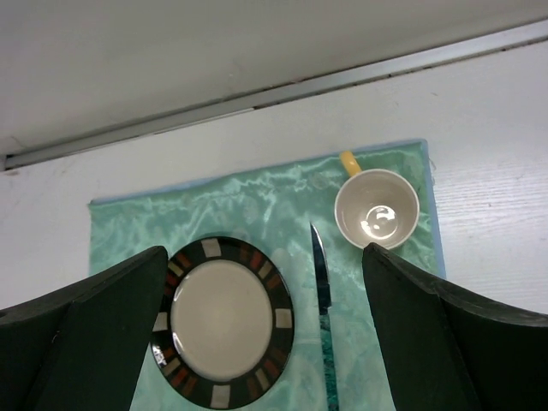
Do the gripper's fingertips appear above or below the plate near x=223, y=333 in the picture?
Above
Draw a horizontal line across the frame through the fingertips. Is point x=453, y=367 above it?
No
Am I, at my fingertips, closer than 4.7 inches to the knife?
No
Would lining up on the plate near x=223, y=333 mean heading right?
No
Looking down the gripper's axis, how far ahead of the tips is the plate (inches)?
Approx. 3.3 inches
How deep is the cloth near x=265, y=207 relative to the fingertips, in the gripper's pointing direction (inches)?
Approx. 8.7 inches
